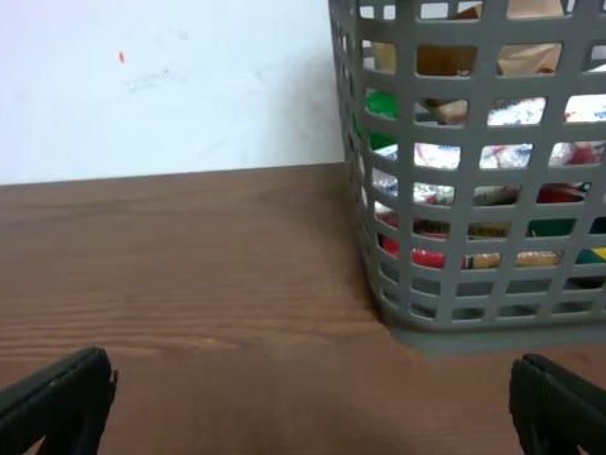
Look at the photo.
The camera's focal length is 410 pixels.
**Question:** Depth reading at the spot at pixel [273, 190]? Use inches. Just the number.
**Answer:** 21.7

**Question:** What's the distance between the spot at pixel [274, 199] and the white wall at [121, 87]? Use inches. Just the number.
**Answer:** 9.9

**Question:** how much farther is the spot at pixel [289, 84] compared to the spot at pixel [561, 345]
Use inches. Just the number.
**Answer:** 9.6

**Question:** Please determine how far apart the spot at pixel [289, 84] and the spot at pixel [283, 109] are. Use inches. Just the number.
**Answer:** 1.4

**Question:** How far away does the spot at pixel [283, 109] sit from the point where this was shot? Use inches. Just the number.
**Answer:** 22.3

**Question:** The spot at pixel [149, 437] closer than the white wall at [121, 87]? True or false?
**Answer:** True

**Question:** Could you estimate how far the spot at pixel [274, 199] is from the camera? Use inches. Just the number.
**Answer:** 20.9

